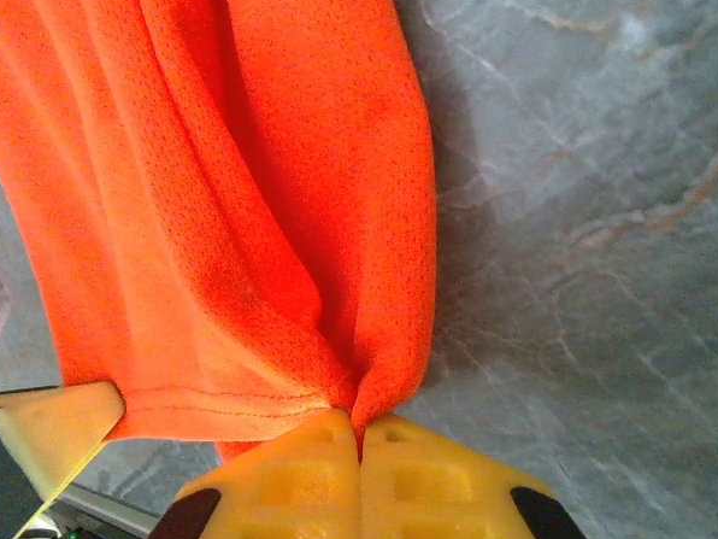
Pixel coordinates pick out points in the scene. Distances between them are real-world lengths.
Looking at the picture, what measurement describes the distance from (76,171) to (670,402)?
17.7 cm

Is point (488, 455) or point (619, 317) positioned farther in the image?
point (488, 455)

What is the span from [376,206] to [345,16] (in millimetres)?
35

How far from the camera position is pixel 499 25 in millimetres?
74

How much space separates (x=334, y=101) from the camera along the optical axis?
91 mm

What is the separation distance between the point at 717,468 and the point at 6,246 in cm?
32.0

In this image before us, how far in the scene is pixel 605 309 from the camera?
0.08m

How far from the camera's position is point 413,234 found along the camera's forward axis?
88 mm

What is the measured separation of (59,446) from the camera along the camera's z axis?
166 mm

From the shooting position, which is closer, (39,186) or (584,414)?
(584,414)

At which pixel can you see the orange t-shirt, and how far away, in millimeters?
(249,176), 104 millimeters

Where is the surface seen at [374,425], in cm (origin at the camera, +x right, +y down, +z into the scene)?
(0.3, 2.8, 8.4)

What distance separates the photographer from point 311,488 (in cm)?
7.2

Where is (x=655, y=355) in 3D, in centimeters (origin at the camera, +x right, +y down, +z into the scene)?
(5.1, 1.5, 8.0)

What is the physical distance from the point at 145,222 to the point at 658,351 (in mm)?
129

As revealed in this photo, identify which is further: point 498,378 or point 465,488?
point 498,378

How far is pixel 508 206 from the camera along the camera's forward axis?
0.09 metres

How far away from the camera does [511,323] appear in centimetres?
9.4
